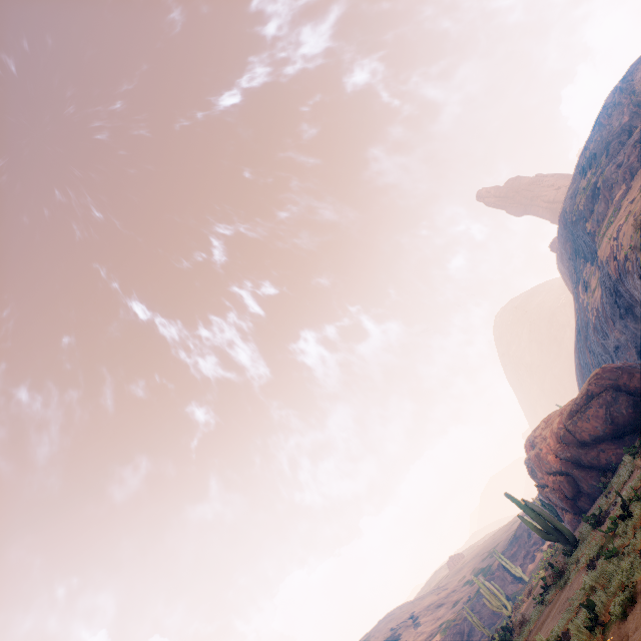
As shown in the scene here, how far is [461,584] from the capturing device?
6259 centimetres

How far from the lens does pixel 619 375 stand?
1988cm

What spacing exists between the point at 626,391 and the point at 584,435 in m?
3.56

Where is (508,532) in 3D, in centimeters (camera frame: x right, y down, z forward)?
(4091, 4614, 6981)

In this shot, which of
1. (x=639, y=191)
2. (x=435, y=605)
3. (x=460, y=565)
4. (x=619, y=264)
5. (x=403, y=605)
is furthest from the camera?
(x=460, y=565)

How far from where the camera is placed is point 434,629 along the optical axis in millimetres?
51625

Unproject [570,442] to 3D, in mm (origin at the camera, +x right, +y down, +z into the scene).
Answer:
(16045, 7813, 20578)

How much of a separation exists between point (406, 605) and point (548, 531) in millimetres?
75459

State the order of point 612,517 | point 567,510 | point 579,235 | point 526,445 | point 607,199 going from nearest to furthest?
point 612,517 → point 567,510 → point 526,445 → point 607,199 → point 579,235

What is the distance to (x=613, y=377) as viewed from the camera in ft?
65.5

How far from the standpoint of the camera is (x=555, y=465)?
21.4 metres

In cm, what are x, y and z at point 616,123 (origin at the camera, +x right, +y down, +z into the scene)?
(4447, -2957, 4816)

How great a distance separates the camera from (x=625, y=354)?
3694 centimetres

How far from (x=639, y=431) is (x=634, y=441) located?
716mm

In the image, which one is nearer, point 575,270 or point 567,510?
point 567,510

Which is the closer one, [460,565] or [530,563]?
[530,563]

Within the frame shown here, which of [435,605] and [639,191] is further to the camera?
[435,605]

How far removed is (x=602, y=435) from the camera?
1925 centimetres

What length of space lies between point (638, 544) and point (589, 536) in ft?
24.8

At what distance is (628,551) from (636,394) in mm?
17911

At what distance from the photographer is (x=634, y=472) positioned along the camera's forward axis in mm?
11578

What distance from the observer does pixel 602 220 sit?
44.9 meters

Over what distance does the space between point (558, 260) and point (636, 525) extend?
88656 millimetres
